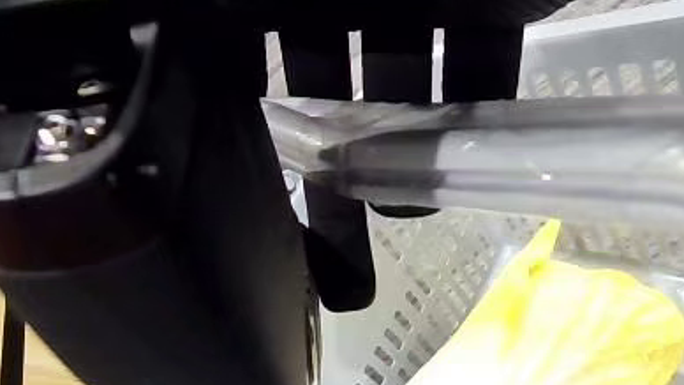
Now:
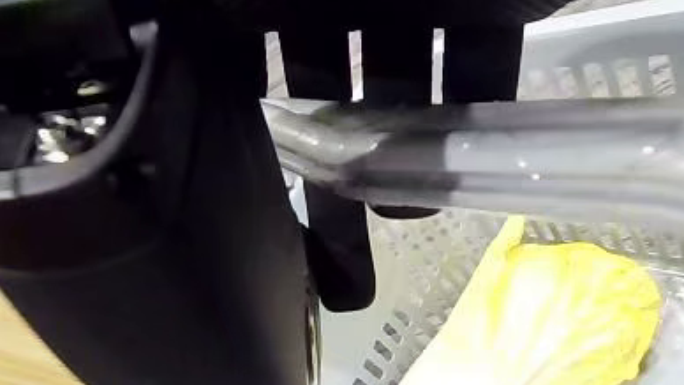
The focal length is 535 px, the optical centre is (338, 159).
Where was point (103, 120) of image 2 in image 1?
on the gripper
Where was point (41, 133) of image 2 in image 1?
on the gripper
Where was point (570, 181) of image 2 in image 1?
on the gripper
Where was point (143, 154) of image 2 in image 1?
on the gripper
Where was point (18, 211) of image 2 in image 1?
on the gripper
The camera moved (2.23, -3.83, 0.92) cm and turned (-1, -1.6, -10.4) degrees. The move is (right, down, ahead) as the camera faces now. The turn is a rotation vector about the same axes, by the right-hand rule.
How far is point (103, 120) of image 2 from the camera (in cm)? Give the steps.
Match in image 1: it moves with the camera, so can't triangulate
Depth ≈ 6.0 cm
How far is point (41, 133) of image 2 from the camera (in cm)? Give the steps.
Match in image 1: it moves with the camera, so can't triangulate
Depth ≈ 6.1 cm
